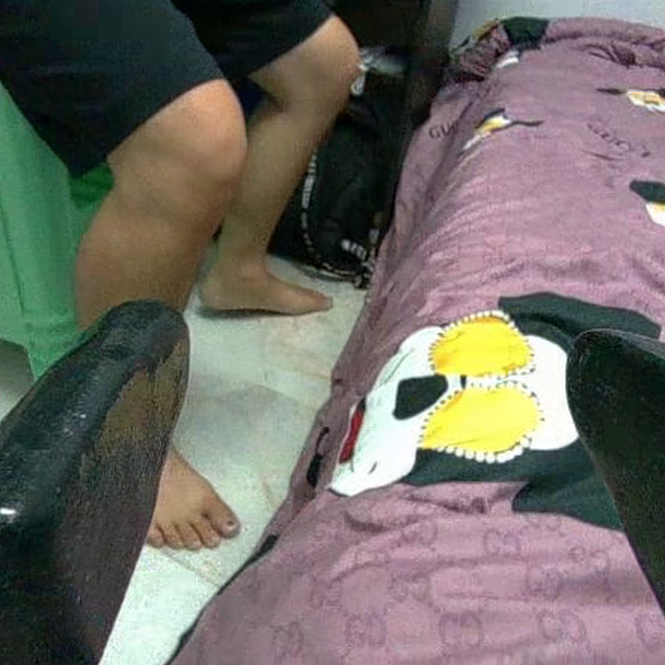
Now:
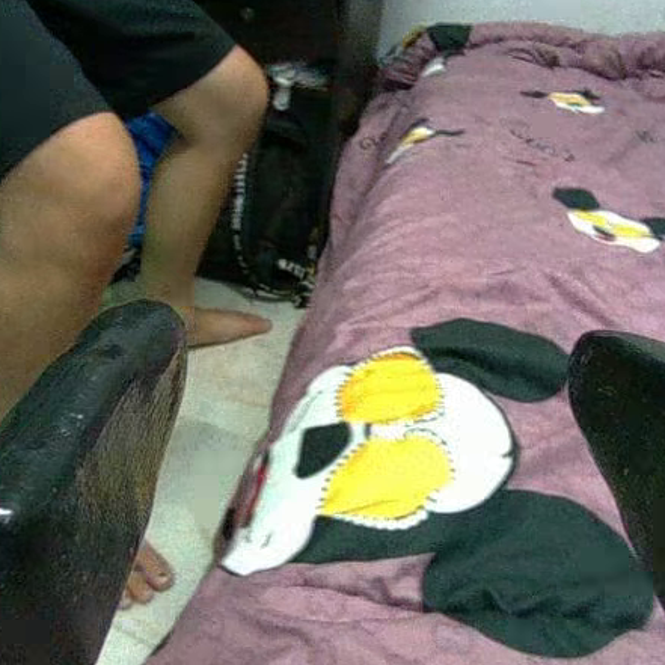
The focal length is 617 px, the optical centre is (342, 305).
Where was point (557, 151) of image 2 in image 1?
[633, 146]
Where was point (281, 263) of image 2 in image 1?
[344, 243]
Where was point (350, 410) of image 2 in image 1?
[444, 364]
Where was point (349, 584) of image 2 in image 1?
[451, 500]
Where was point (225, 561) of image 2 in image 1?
[331, 485]
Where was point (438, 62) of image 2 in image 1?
[512, 55]
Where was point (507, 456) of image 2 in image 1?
hidden
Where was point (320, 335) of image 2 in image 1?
[407, 302]
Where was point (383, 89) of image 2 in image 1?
[454, 80]
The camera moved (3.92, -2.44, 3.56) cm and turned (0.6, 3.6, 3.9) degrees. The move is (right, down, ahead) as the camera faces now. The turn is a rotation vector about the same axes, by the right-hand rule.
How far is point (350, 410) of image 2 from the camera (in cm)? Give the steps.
In image 1: (444, 364)
Lens distortion: small
With the camera's turn undone = (444, 364) rotated by (-0.6, -3.6, -3.9) degrees = (409, 364)
Disparity in x = 409 - 350 = 59 px
Pixels from centre = 409 - 342 = 67 px
Depth = (focal length × move right - pixels from centre × move ahead) / disparity = (617 × 3.92 - 67 × 3.56) / 59 = (2418.64 - 238.52) / 59 = 2180.12 / 59 = 37.0 cm
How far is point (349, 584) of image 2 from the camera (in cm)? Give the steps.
In image 1: (451, 500)
Lens distortion: small
With the camera's turn undone = (451, 500) rotated by (-0.6, -3.6, -3.9) degrees = (425, 499)
Disparity in y = 499 - 584 = -85 px
Pixels from centre = 499 - 305 = 194 px
Depth = (focal length × move down - pixels from centre × move ahead) / disparity = (617 × (-2.44) - 194 × 3.56) / (-85) = (-1505.48 - 690.64) / (-85) = -2196.12 / (-85) = 25.8 cm
